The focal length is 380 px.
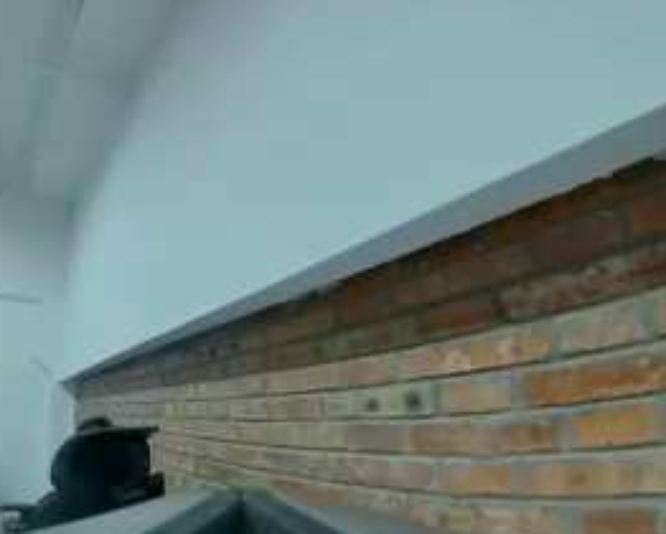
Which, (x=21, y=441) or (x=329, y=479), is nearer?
(x=329, y=479)

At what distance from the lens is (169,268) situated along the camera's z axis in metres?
1.103

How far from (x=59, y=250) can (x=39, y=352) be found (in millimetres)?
1053

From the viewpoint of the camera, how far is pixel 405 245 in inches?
23.38

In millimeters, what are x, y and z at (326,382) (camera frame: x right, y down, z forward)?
(-8, 233, 753)

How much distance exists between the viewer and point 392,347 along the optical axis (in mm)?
665

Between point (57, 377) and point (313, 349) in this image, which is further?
point (57, 377)

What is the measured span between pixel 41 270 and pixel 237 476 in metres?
3.262

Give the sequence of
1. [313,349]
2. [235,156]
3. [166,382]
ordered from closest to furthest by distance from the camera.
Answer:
[313,349] → [235,156] → [166,382]

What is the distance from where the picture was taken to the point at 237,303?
2.673ft

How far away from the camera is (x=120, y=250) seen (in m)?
1.596

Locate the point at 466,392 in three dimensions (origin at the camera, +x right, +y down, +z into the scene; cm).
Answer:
(20.4, 18.3, 55.7)

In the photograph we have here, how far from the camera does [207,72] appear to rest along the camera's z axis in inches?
46.18

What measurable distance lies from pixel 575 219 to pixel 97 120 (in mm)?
2959

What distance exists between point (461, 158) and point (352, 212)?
0.182 meters

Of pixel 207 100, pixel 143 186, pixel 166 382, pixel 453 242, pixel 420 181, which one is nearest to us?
pixel 420 181

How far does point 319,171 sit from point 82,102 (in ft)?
8.204

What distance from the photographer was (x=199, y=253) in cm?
95.3

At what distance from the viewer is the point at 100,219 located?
210.7 centimetres

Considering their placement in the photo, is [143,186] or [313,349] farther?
[143,186]

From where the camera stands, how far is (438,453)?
55.9 cm

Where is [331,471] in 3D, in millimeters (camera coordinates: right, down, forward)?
(11, 397, 689)

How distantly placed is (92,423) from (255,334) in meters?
1.642
